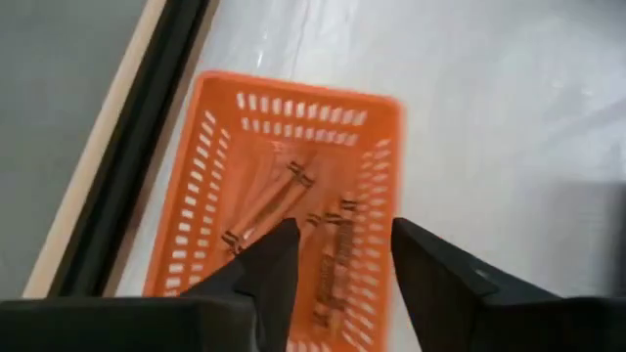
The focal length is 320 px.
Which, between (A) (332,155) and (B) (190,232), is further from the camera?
(A) (332,155)

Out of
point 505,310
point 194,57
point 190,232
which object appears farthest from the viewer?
point 194,57

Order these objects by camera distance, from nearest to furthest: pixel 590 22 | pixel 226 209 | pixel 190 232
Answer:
pixel 190 232
pixel 226 209
pixel 590 22

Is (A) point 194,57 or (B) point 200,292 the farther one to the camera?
(A) point 194,57

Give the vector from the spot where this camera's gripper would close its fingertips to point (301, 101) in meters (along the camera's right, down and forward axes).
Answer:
(-0.018, -0.061, 0.066)

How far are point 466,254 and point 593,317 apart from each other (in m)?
0.040

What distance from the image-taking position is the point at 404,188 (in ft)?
0.722

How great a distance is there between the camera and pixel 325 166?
0.209 m

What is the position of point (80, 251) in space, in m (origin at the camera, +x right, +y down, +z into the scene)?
(-0.133, 0.042, 0.176)

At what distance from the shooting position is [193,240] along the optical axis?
0.581 feet

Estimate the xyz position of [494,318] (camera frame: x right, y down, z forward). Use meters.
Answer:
(0.030, 0.024, 0.054)

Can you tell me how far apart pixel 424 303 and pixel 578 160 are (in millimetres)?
233

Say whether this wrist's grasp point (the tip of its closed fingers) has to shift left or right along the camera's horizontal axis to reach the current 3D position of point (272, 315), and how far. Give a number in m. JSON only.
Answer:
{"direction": "left", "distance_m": 0.020}

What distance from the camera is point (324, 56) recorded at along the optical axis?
9.47 inches

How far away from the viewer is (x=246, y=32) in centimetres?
24.0

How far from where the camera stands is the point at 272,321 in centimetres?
7.0

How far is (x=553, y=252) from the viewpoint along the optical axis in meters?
0.217

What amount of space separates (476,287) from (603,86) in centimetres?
29.1

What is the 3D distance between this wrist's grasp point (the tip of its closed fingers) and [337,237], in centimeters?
9.0

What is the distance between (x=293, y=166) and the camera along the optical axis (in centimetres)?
20.6

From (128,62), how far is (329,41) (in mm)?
142

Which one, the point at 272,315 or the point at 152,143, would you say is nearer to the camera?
the point at 272,315

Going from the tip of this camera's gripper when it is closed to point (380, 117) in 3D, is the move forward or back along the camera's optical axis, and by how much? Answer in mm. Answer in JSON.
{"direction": "forward", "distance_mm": 66}

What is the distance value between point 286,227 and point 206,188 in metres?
0.103

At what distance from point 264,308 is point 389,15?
0.840 feet

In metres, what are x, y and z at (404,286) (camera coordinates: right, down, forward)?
(0.026, 0.032, 0.094)

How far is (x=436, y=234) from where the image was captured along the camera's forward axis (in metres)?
0.214
